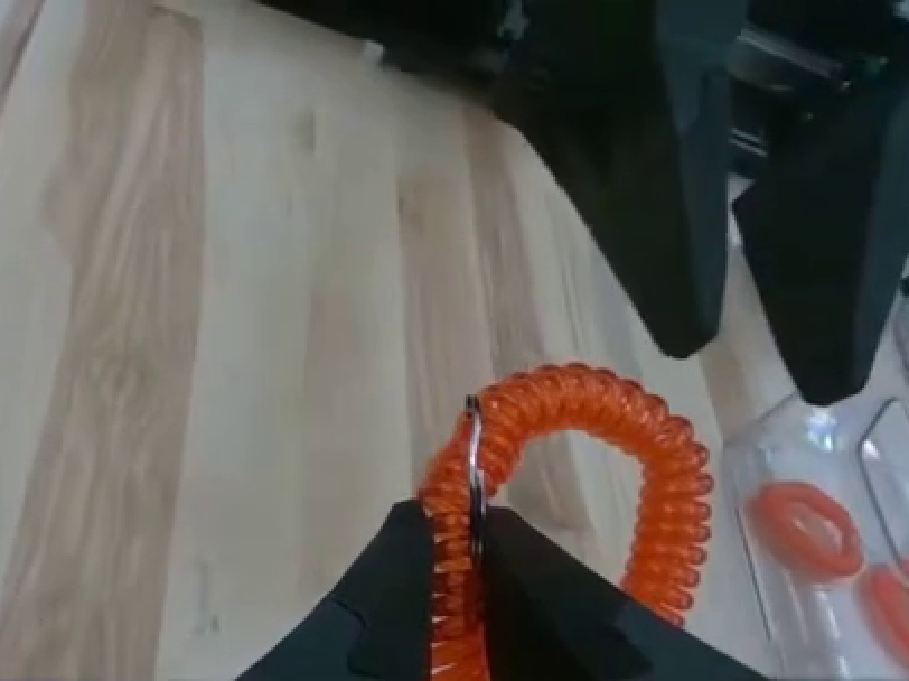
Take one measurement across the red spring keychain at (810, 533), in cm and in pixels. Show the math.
Real size ≈ 6.0 cm
Edge pixels: (763, 486), (852, 574)
Size in the image = √((852 − 763)² + (574 − 486)²) = 125 px
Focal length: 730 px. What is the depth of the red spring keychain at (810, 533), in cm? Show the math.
Distance from the camera = focal length × real size ÷ size in the image = 730 × 6.0 ÷ 125 = 35.0 cm
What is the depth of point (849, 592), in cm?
34.9
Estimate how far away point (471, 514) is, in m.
0.101
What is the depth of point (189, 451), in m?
0.255
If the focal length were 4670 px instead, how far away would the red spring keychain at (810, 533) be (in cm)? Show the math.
Distance from the camera = focal length × real size ÷ size in the image = 4670 × 6.0 ÷ 125 = 224.2 cm
